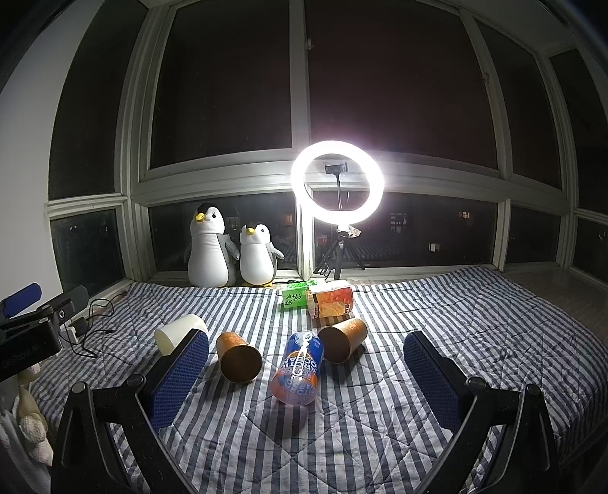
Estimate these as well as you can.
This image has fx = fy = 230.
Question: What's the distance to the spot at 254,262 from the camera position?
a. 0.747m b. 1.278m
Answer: a. 0.747m

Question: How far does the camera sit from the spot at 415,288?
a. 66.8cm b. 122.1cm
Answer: a. 66.8cm

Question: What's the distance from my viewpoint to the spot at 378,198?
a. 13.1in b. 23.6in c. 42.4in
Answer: b. 23.6in

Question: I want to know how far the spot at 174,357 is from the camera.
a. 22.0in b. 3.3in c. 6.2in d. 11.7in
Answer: b. 3.3in

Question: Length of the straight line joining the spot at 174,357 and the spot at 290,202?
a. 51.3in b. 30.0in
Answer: b. 30.0in

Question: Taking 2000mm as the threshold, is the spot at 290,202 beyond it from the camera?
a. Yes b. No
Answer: b. No

